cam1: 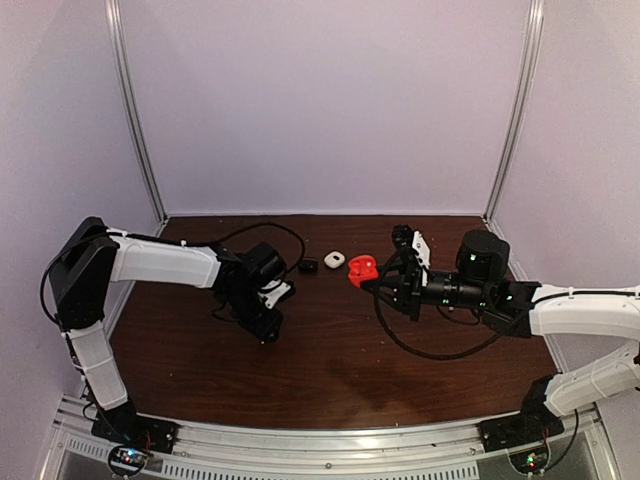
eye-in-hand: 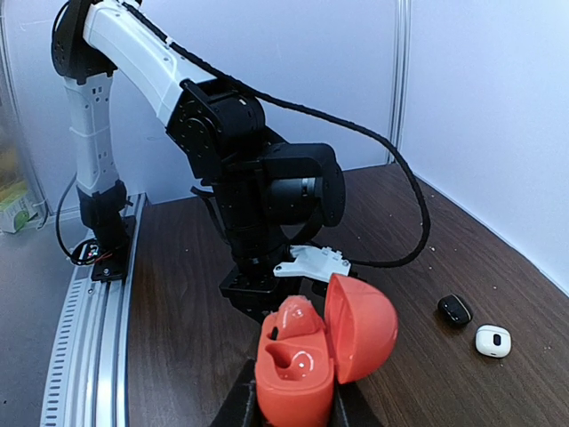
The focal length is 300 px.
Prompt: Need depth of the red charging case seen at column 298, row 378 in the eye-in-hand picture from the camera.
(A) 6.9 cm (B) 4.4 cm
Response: (A) 6.9 cm

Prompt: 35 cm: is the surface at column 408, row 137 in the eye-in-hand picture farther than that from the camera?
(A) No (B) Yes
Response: (B) Yes

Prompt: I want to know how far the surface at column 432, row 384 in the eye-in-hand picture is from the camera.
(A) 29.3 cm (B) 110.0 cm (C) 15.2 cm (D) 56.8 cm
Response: (A) 29.3 cm

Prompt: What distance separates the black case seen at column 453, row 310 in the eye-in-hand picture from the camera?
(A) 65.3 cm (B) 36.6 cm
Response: (B) 36.6 cm

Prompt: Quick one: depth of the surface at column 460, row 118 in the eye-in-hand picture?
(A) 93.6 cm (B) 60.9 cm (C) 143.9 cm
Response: (B) 60.9 cm

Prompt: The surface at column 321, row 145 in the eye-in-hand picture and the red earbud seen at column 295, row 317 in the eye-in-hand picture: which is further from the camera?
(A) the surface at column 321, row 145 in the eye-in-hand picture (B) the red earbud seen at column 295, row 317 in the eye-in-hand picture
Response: (A) the surface at column 321, row 145 in the eye-in-hand picture

